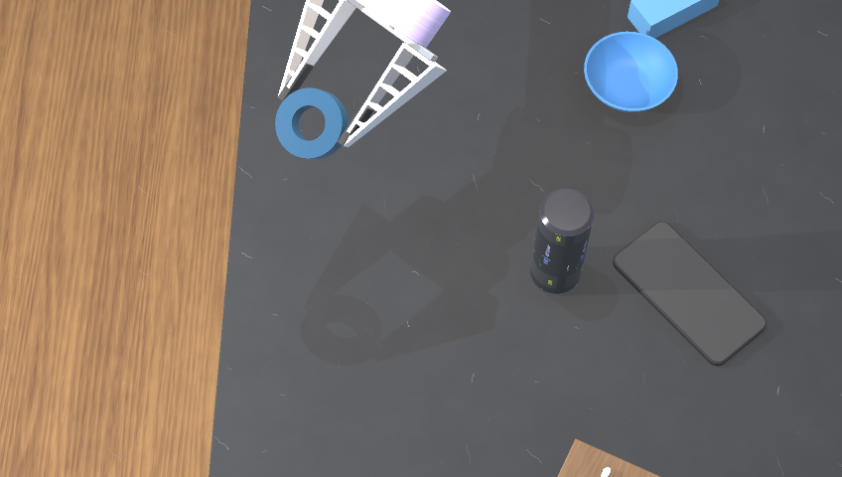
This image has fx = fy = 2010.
Prompt: Quick one: depth of the phone @ (x=689, y=293)?
Response: 2.07 m.

Prompt: The can @ (x=561, y=240) — depth?
Response: 1.97 m.

Prompt: What distance is there between the phone @ (x=689, y=293) and the bowl @ (x=631, y=72)?
Response: 0.28 m.

